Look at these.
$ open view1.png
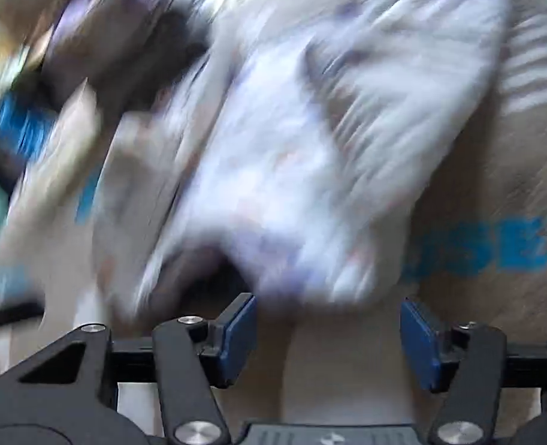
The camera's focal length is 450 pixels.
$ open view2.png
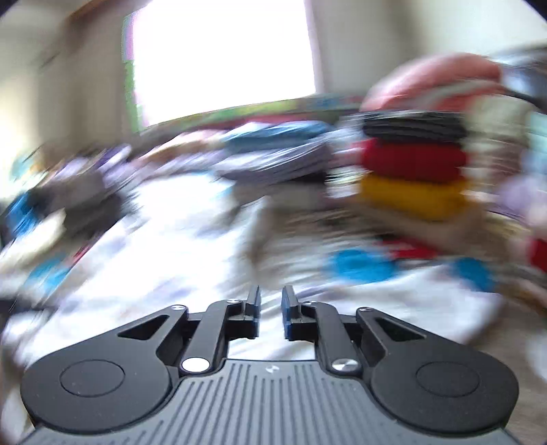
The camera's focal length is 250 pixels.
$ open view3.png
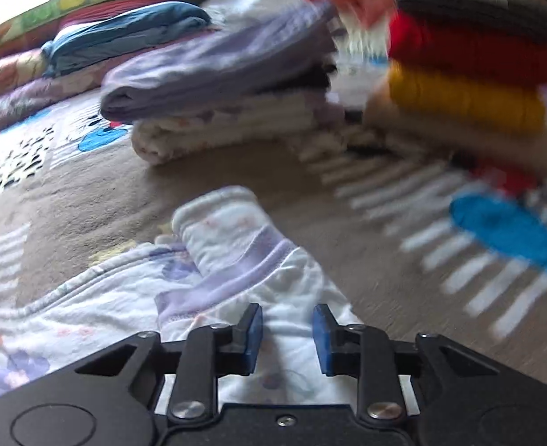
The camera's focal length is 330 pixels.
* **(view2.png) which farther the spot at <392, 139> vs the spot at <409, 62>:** spot at <409, 62>
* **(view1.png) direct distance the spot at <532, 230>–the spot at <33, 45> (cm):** 222.2
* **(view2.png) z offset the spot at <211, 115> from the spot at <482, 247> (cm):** 138.3
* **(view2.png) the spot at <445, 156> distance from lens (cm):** 27.7
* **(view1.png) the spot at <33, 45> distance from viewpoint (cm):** 179.7
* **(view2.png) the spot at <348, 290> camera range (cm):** 23.5
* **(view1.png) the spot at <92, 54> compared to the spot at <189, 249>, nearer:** spot at <189, 249>
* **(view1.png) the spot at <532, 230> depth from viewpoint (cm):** 19.4
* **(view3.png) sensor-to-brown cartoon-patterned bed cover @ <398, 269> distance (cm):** 21.7
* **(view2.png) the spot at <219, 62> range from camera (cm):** 161.0
